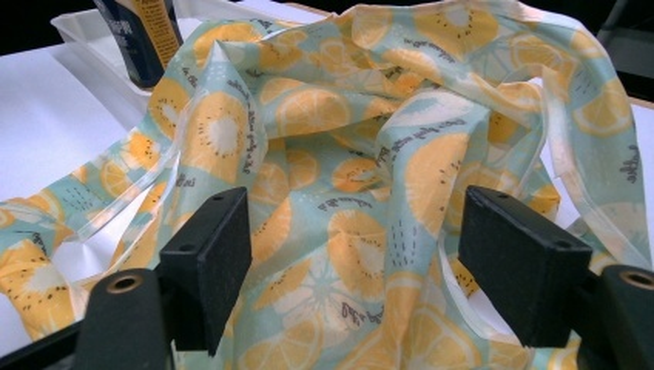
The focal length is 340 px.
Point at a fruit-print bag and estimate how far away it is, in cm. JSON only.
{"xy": [361, 111], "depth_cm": 22.1}
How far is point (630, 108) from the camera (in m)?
0.13
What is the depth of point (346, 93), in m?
0.22
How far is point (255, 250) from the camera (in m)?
0.15
